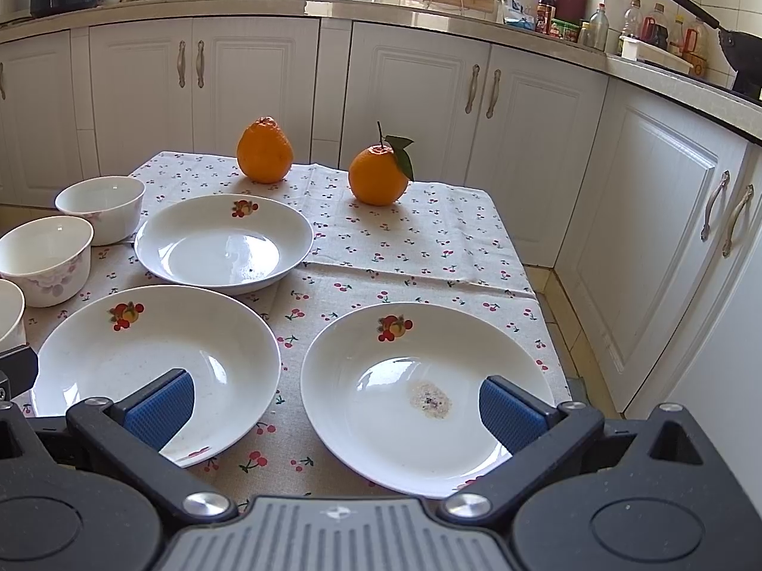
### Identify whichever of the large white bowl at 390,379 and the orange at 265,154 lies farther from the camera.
The orange

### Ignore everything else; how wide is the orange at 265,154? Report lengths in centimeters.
7.7 cm

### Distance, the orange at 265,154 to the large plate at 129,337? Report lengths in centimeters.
35.1 cm

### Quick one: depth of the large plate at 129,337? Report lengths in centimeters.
33.2 cm

